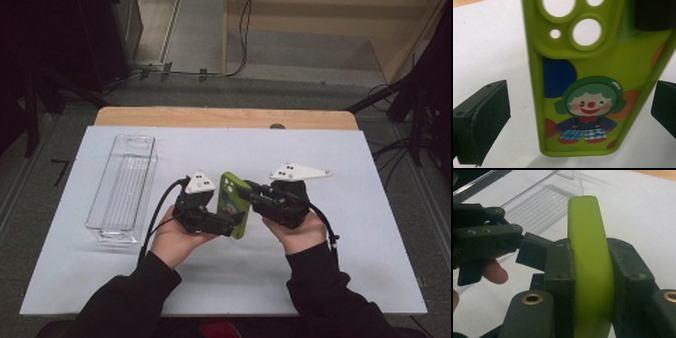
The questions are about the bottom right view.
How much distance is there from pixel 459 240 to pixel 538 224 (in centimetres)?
24.0

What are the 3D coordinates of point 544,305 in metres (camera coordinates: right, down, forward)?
(-0.006, 0.014, 0.071)

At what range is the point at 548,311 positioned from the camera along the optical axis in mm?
68

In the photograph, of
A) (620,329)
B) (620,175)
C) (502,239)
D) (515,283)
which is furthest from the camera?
(620,175)

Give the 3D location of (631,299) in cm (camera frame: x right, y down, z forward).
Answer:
(2.1, 1.4, 7.8)

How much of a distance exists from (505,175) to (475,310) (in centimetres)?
22.2

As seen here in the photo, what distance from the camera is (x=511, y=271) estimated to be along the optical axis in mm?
337

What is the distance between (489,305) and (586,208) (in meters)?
0.216

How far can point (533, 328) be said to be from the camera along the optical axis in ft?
0.202

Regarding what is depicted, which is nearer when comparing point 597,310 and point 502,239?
point 597,310

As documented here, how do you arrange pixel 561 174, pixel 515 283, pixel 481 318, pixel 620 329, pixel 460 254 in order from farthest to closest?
pixel 561 174
pixel 515 283
pixel 481 318
pixel 460 254
pixel 620 329

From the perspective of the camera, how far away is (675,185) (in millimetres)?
391

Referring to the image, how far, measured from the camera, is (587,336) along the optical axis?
0.096m

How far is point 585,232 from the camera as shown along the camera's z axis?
4.42 inches

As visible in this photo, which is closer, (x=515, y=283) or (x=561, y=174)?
(x=515, y=283)

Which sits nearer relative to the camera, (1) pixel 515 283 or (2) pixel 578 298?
(2) pixel 578 298

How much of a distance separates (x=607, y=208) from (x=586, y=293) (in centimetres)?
31.5

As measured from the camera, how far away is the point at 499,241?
0.568 feet

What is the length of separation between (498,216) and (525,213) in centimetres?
22.9

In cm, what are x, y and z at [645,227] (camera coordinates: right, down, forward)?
(11.0, -3.6, 34.0)

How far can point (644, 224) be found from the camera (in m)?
0.345

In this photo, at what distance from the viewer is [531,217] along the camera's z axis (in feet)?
1.319

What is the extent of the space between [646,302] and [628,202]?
0.330 meters
